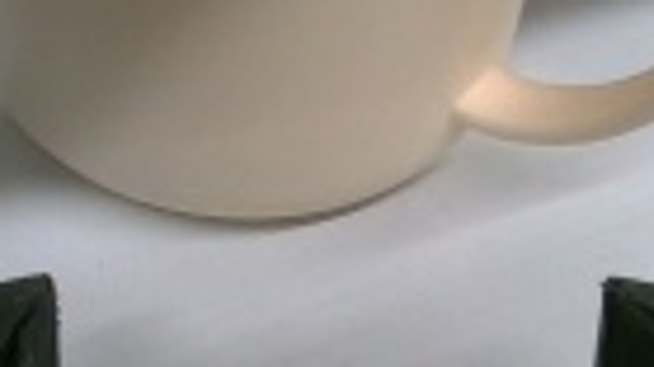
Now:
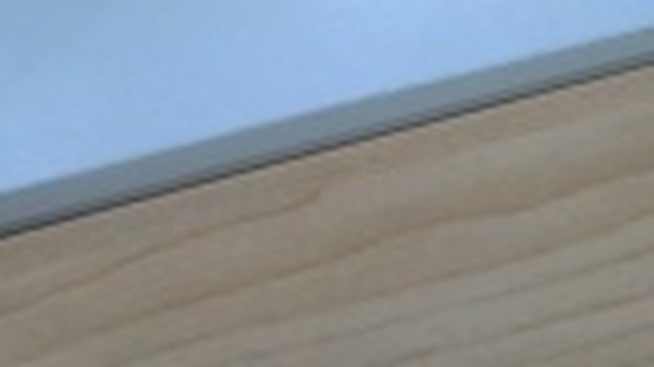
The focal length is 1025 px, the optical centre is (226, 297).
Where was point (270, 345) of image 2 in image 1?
out of view
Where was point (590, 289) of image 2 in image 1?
out of view
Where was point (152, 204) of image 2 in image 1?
out of view
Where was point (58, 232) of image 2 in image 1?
out of view
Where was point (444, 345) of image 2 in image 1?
out of view
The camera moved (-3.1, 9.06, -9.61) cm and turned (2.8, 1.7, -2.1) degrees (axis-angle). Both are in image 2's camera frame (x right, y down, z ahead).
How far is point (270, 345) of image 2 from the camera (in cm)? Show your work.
Match in image 1: out of view, so can't triangulate
Depth: about 19.2 cm
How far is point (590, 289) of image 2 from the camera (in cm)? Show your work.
Match in image 1: out of view, so can't triangulate
Depth: about 20.8 cm
